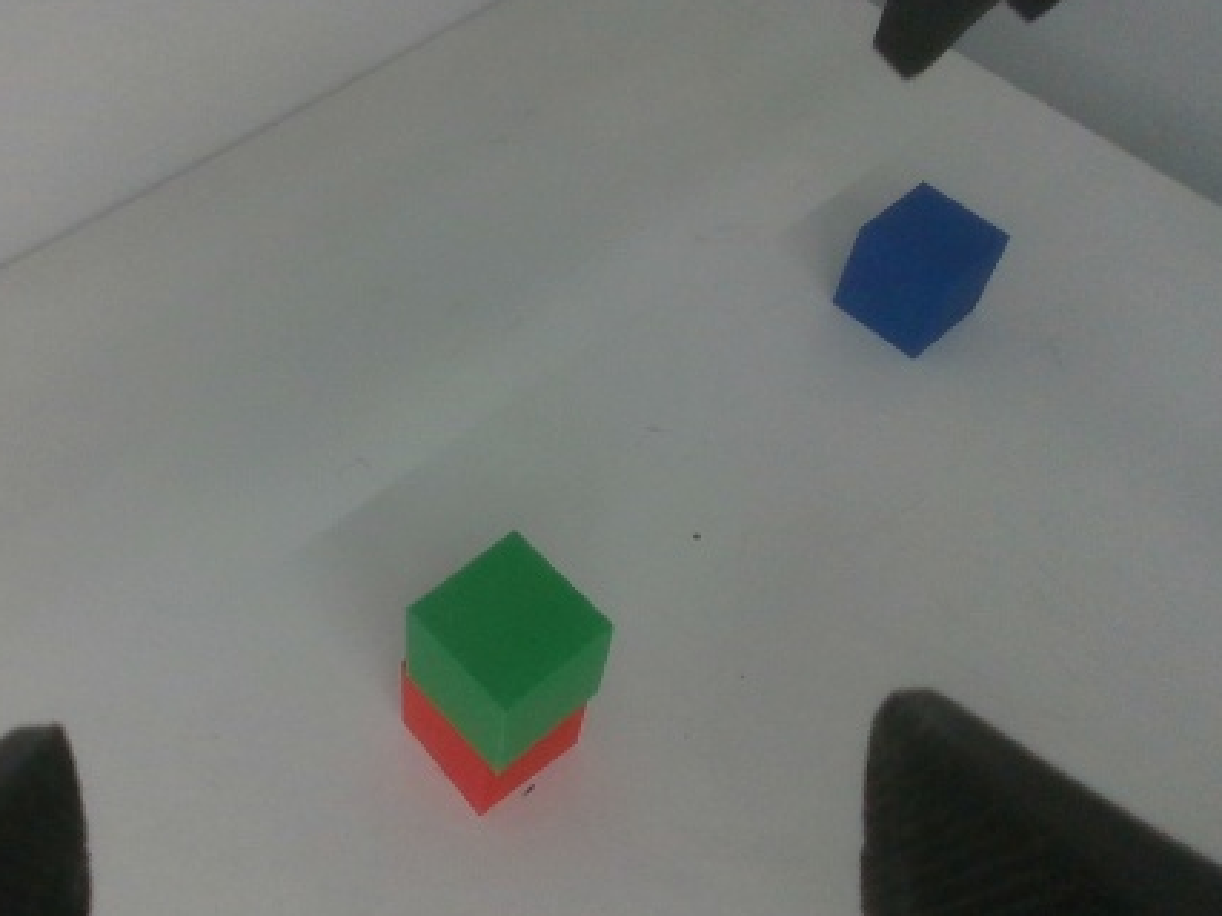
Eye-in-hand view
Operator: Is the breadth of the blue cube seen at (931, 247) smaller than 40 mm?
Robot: no
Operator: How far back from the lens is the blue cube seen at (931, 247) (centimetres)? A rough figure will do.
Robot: around 61 cm
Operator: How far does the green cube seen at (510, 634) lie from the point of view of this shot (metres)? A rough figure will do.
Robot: around 0.42 m
